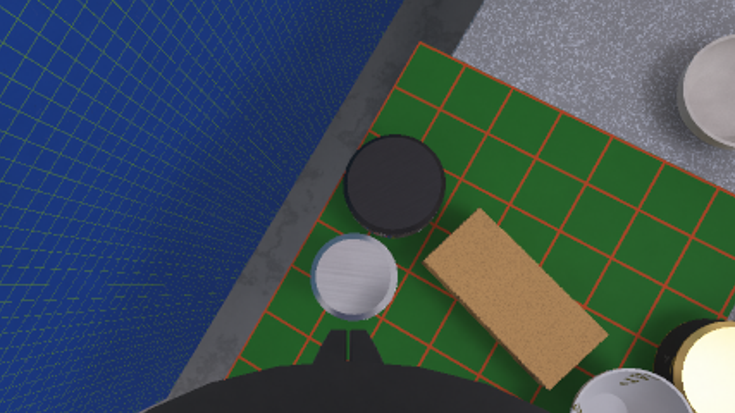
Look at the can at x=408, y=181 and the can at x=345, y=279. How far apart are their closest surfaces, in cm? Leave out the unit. 1.4
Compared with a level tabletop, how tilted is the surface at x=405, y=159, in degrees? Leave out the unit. 0
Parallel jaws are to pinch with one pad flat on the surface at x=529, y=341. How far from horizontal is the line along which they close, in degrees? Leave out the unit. 90
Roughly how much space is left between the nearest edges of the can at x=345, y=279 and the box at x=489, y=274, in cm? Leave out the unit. 2.3
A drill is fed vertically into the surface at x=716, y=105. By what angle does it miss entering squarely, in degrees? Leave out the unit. 0
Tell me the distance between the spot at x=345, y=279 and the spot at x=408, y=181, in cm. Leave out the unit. 13.5
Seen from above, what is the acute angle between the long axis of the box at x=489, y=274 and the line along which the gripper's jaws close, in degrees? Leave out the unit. 47
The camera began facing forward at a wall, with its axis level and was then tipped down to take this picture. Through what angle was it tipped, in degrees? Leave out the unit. 79
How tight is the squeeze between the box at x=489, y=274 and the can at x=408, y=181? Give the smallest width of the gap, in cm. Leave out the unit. 2.0
